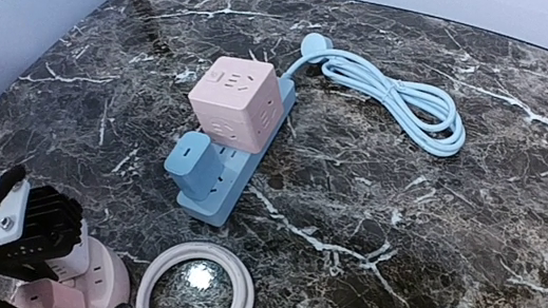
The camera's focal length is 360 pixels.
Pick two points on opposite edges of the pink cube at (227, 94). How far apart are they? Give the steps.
Physical size ≈ 8.2 cm
Edge pixels: (200, 79), (277, 123)
Size in the image = √((277 − 200)² + (123 − 79)²) = 89 px
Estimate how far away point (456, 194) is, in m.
0.302
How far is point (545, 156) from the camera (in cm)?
30.7
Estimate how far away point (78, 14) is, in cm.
70.1
